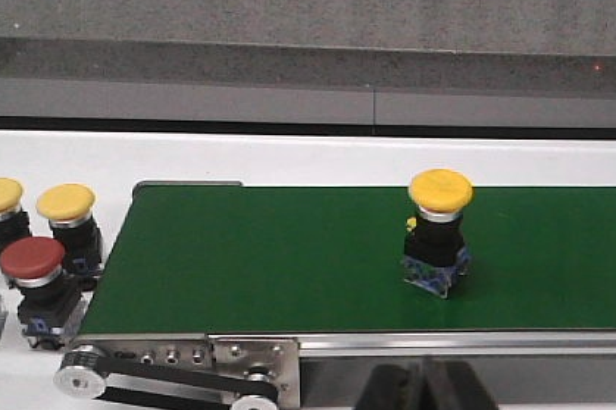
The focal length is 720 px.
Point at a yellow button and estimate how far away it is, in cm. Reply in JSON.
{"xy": [440, 190], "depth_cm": 42.4}
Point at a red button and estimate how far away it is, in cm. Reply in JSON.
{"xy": [31, 256], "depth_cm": 46.2}
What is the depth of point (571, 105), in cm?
71.1
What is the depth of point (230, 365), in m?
0.435
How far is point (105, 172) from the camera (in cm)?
65.9
